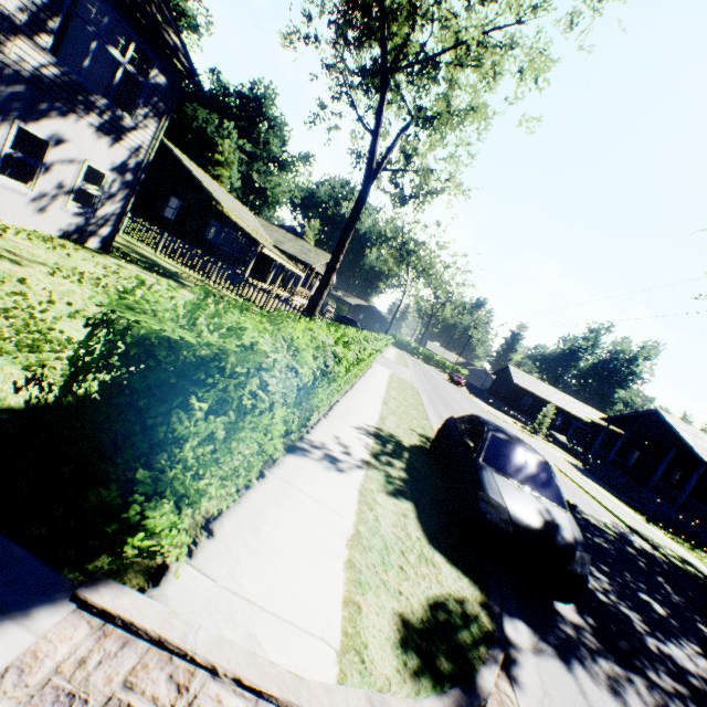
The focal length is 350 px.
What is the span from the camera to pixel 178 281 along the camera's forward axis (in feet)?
49.1

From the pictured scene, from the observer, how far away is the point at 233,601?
2.50 metres

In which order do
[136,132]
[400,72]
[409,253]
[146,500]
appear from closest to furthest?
[146,500], [136,132], [400,72], [409,253]

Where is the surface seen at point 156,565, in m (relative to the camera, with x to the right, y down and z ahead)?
(-1.38, 1.48, 2.47)

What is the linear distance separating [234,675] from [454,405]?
23285 mm

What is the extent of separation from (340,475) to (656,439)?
30.6m

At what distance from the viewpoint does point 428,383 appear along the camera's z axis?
99.4ft

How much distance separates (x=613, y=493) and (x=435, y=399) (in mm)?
13535

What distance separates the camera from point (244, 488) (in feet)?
12.3

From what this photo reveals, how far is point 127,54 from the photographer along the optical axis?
1032cm

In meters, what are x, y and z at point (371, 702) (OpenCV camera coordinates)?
(0.12, 2.28, 2.31)

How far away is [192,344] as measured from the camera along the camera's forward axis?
2.00 m

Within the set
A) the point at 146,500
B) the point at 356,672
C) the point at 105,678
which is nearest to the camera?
the point at 105,678

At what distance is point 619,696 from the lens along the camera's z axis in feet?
12.4

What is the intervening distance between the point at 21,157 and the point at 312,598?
1268 centimetres

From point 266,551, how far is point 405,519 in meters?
2.44

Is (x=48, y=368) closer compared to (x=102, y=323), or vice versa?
(x=102, y=323)

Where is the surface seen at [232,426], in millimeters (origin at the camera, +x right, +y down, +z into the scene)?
(-775, 470, 2264)

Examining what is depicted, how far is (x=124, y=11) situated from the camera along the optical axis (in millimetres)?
9703

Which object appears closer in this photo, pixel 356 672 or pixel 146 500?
pixel 356 672

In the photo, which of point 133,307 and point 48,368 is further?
point 48,368

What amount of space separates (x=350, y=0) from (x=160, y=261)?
14891 mm

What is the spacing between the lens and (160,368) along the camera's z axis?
1951 mm
